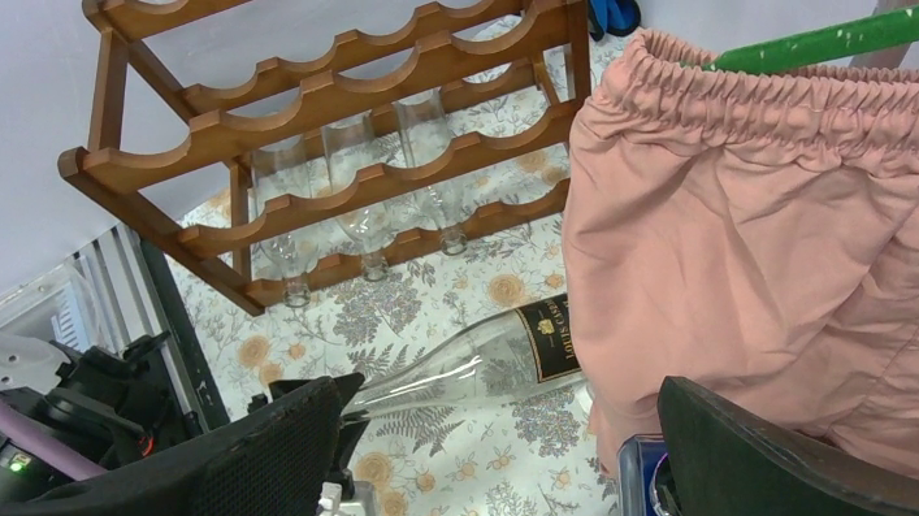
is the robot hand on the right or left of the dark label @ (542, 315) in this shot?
left

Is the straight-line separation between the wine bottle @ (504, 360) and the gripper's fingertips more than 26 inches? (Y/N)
N

